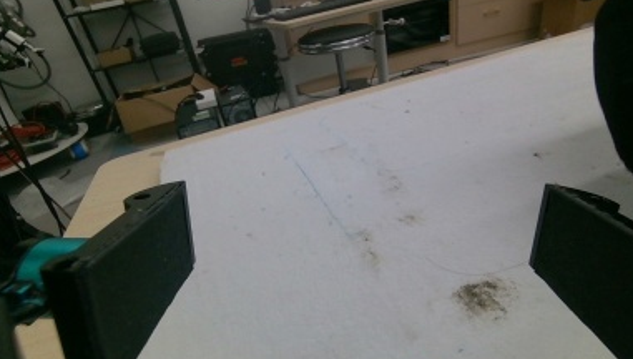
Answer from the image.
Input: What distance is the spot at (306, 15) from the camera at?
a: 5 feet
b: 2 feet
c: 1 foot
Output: a
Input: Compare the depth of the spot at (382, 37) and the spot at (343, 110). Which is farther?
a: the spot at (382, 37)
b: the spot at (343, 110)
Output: a
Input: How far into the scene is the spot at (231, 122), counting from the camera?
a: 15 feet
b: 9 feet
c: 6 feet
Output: c
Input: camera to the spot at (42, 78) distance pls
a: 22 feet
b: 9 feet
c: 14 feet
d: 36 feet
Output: b
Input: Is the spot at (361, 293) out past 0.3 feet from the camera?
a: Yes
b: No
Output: a
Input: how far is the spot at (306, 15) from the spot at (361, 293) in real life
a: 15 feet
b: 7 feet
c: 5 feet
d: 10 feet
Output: c
